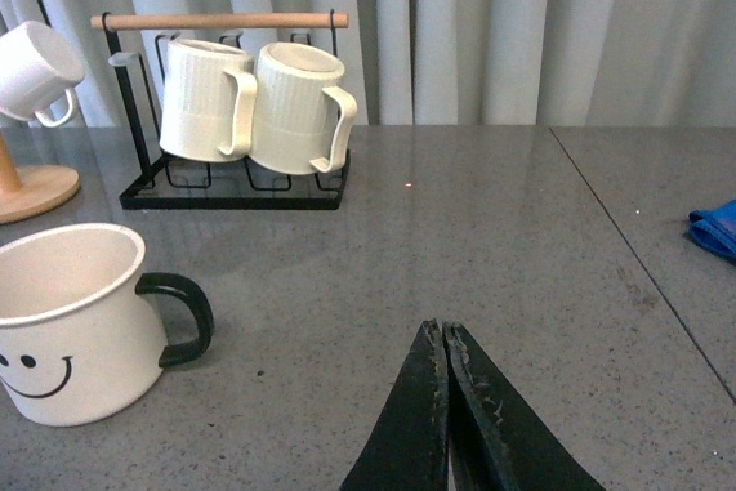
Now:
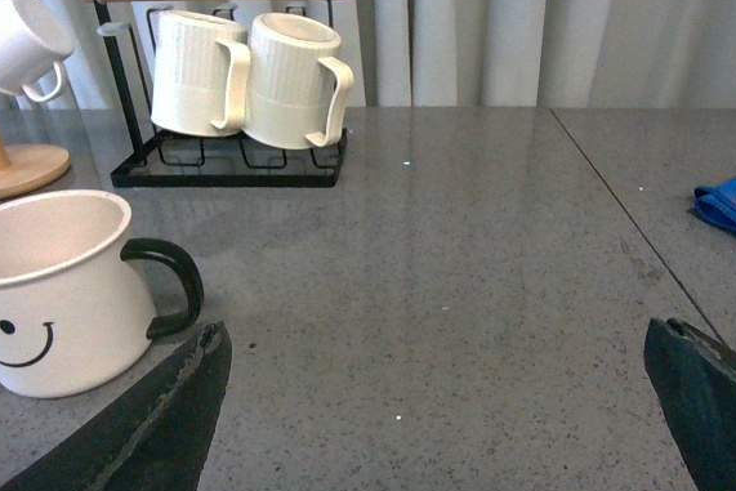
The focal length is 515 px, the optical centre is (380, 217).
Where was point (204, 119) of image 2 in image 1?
[211, 145]
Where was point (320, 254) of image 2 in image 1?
[324, 279]
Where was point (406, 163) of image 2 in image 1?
[408, 184]
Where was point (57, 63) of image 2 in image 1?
[68, 90]
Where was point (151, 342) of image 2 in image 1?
[163, 370]
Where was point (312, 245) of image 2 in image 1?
[317, 270]
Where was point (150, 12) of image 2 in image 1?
[158, 38]
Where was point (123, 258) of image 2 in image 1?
[137, 293]
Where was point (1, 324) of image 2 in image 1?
[23, 358]
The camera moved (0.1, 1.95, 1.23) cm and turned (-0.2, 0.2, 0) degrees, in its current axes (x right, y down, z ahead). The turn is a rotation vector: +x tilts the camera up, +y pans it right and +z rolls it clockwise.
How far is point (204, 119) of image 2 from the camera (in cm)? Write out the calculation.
Match in image 1: (211, 145)
Lens distortion: small
With the camera's turn undone = (211, 145) rotated by (0.2, -0.2, 0) degrees = (209, 143)
Shift in y = 143 - 119 = 24 px
Pixels from centre = 143 - 217 = -74 px
Depth = (focal length * move down - pixels from centre * move ahead) / shift = (515 * 1.95 - (-74) * 1.23) / 24 = (1004.25 - (-91.02)) / 24 = 1095.27 / 24 = 45.6 cm
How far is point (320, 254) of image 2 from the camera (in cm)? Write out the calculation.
Match in image 1: (324, 279)
Lens distortion: small
With the camera's turn undone = (324, 279) rotated by (0.2, -0.2, 0) degrees = (322, 277)
Shift in y = 277 - 254 = 23 px
Pixels from centre = 277 - 217 = 60 px
Depth = (focal length * move down - pixels from centre * move ahead) / shift = (515 * 1.95 - 60 * 1.23) / 23 = (1004.25 - 73.8) / 23 = 930.45 / 23 = 40.5 cm
